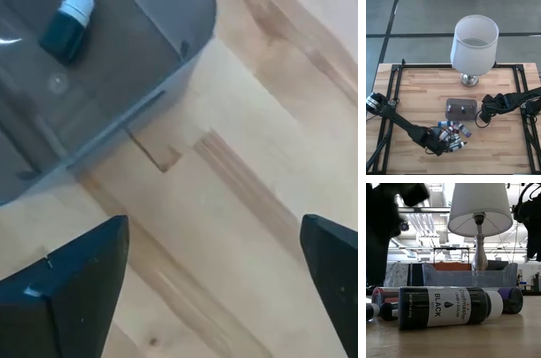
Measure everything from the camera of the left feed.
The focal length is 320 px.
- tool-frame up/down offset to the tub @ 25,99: Up: 3.1 cm.
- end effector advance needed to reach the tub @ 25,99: 11.9 cm.
